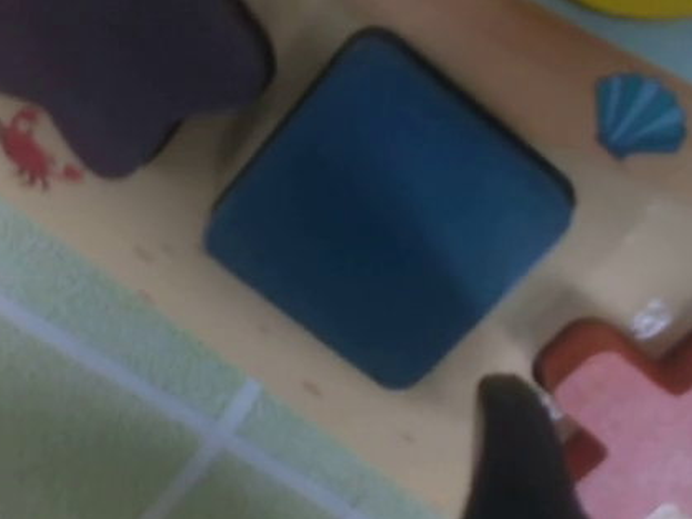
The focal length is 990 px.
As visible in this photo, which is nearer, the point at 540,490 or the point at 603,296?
the point at 540,490

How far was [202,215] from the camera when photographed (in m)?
0.126

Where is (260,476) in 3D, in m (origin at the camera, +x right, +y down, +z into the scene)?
(-0.013, 0.032, 0.146)

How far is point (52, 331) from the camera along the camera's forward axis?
13.9 centimetres

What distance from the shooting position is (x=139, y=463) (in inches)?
5.75

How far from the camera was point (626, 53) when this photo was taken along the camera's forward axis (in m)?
0.116

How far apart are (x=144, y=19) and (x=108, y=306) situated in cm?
4.3

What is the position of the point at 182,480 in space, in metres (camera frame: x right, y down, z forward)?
(-0.024, 0.033, 0.147)

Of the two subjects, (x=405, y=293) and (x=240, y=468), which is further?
(x=240, y=468)

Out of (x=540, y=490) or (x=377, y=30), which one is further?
(x=377, y=30)

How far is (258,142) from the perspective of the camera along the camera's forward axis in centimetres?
12.2

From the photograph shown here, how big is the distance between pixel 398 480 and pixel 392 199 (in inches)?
1.74

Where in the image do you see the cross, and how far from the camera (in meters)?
(682, 415), 0.126 meters

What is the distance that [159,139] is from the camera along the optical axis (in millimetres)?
118

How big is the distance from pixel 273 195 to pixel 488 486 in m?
0.047

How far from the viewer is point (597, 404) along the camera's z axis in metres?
0.126

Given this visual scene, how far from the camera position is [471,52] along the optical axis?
117mm
